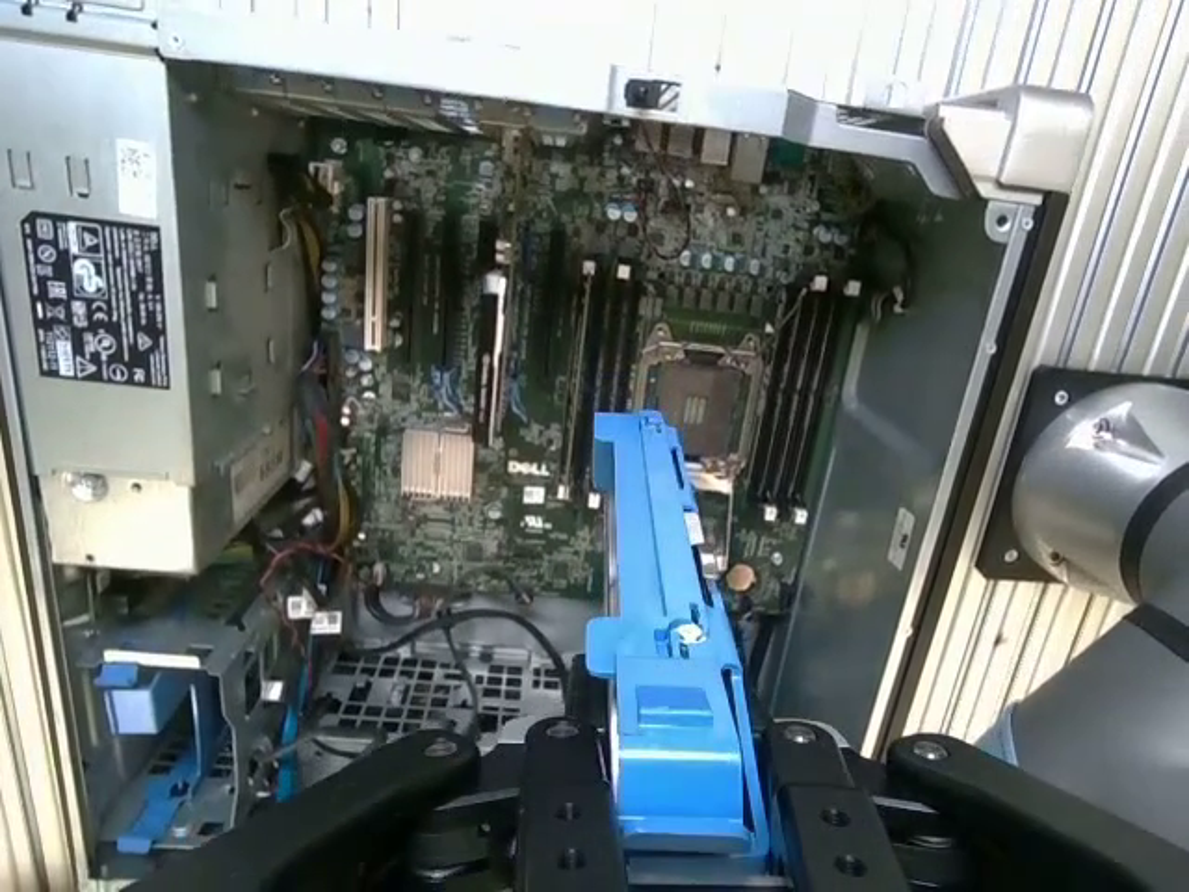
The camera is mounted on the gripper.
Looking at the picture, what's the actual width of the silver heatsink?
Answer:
about 1.8 inches
